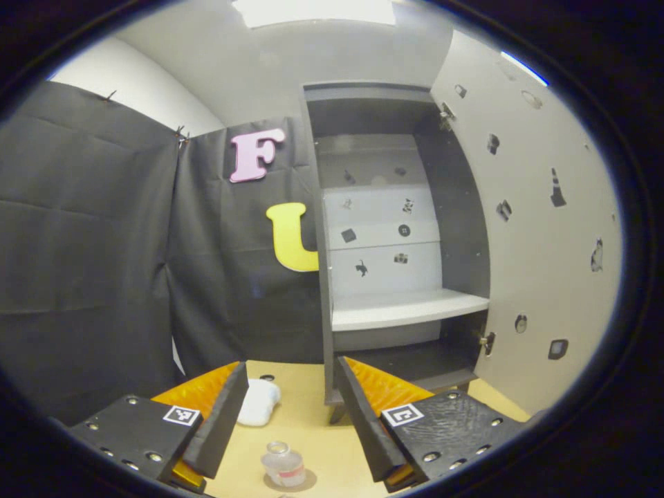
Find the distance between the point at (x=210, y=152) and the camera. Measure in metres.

The depth is 0.961 m.

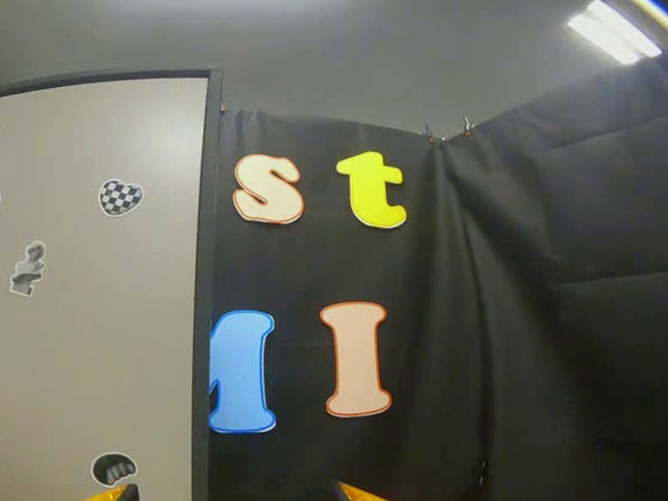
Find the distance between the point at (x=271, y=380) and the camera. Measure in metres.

The depth is 0.894 m.

